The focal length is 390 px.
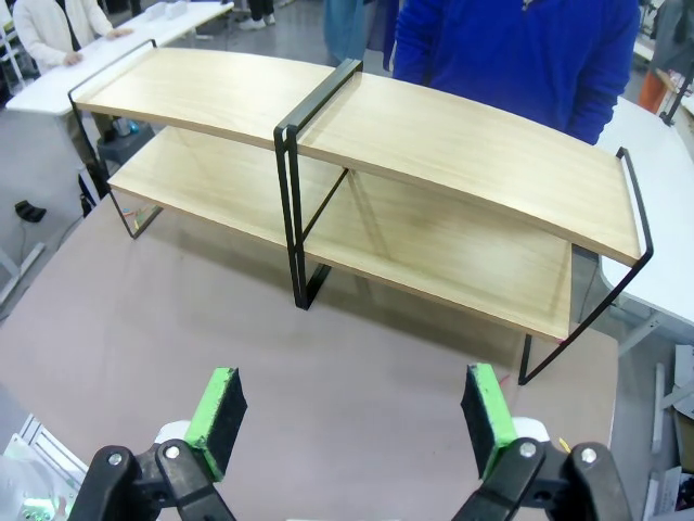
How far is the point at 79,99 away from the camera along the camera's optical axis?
0.476m

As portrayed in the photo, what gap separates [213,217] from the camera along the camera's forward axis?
1.886 feet

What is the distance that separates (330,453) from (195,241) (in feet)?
1.580

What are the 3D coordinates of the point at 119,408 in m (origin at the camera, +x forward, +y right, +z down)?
(0.543, -0.378, 0.234)

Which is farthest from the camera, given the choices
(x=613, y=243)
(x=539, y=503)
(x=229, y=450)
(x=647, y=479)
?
(x=647, y=479)

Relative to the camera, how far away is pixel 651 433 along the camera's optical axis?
1242mm

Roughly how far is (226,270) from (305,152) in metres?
0.384

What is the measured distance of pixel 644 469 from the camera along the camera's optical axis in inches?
45.37

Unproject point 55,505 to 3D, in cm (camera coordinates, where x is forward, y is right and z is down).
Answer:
(45.7, -52.1, 42.4)

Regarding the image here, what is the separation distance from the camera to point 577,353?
627mm

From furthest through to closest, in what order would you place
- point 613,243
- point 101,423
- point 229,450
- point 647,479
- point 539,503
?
point 647,479, point 101,423, point 613,243, point 229,450, point 539,503

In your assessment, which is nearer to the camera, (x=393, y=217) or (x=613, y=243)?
(x=613, y=243)

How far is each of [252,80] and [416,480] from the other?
614mm

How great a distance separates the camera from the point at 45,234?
1.872 metres

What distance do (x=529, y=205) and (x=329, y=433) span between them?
42.0 cm

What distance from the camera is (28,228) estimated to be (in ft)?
6.209

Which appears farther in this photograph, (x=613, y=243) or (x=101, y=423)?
(x=101, y=423)

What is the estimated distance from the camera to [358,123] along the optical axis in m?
0.422

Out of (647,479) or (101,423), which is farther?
(647,479)

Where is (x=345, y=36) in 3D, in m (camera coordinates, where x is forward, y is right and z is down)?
(2.544, -0.016, -1.711)

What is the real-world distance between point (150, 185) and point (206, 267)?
19.1 cm

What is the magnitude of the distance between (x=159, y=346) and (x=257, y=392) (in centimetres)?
19.5

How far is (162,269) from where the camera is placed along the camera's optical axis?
0.705 metres
